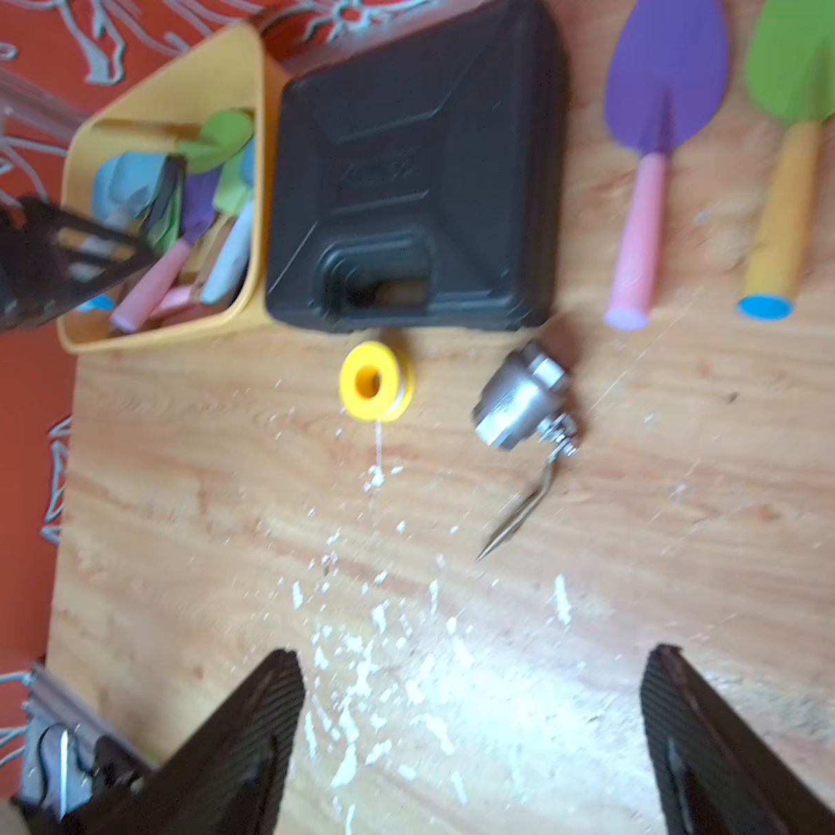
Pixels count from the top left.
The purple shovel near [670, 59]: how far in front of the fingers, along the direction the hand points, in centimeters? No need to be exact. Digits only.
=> 29
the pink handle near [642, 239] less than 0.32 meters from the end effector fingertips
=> yep
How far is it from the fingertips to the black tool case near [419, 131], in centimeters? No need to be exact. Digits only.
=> 31
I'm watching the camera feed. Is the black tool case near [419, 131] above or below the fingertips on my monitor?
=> above
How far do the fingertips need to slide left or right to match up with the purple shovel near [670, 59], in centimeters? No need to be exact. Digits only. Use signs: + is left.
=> -12
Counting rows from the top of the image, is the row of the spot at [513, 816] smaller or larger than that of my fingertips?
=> larger
